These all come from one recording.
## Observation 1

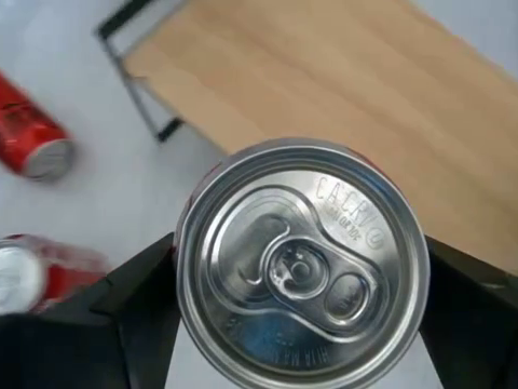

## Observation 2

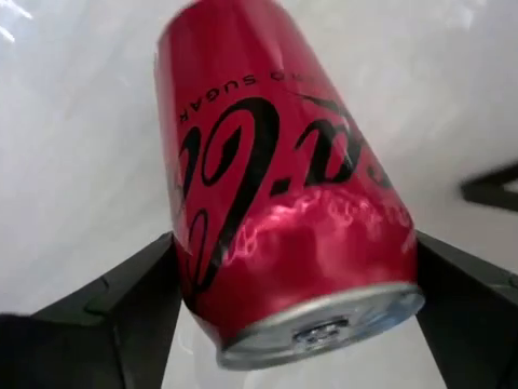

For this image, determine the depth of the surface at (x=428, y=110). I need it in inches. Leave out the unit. 7.5
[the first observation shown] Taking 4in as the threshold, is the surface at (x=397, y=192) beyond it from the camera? no
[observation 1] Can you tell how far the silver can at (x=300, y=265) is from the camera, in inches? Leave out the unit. 3.0
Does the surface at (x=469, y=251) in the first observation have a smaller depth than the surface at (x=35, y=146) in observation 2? no
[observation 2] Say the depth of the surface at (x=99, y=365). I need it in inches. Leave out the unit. 2.1
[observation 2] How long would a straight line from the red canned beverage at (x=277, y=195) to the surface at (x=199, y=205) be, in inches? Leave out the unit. 0.8
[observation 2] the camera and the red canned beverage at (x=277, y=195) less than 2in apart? no
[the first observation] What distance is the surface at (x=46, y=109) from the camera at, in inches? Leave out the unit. 15.6
